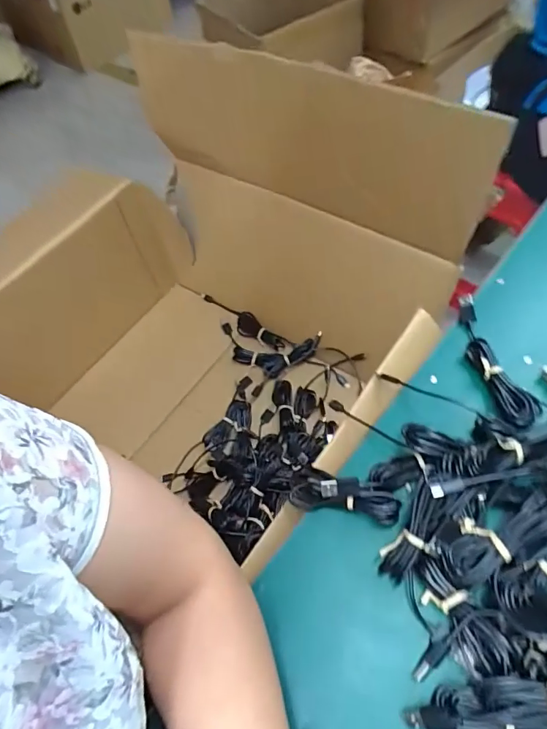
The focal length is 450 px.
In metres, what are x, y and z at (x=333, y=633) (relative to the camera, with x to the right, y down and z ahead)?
(0.045, 0.204, 0.342)

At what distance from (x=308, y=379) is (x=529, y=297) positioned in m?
0.339

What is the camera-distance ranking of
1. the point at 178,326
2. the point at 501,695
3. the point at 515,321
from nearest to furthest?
the point at 501,695 < the point at 515,321 < the point at 178,326

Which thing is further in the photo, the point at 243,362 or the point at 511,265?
the point at 243,362

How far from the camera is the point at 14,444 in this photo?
0.697 ft

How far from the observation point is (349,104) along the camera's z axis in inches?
19.08

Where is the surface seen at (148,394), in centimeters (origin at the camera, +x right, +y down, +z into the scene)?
(-24.0, 5.8, 86.7)

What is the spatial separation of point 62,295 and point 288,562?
0.745 m

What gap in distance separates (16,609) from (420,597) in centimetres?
27.0

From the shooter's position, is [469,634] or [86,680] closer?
[86,680]

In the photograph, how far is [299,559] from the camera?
365 millimetres

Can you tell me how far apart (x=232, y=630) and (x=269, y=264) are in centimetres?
55.5

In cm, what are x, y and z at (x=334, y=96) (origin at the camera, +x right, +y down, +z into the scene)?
(6.6, -28.9, 48.8)

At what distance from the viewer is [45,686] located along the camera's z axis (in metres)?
0.201

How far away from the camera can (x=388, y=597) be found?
1.131ft

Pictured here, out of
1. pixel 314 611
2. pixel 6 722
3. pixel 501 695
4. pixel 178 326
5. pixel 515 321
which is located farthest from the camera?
pixel 178 326

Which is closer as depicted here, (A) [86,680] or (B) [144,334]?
(A) [86,680]

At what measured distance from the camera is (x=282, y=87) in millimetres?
515

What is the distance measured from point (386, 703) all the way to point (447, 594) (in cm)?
8.4

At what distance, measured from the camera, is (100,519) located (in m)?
0.245

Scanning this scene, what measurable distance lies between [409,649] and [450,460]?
0.456 ft

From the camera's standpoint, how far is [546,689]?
26.7cm

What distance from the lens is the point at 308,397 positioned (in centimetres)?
70.3
